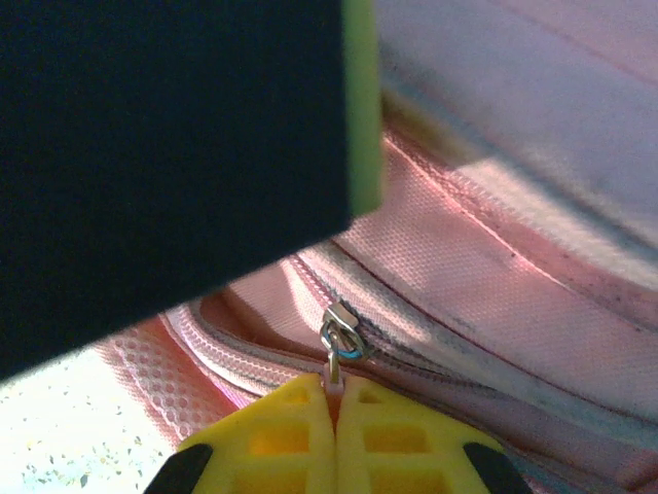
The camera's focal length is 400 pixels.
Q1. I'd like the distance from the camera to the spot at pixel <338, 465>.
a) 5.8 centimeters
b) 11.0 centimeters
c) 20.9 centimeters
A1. a

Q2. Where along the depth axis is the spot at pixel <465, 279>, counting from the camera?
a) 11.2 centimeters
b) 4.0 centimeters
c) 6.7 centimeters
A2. c

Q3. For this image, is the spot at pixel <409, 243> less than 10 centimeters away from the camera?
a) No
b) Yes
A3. b

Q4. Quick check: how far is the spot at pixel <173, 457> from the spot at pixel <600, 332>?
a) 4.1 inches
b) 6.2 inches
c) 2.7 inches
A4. c

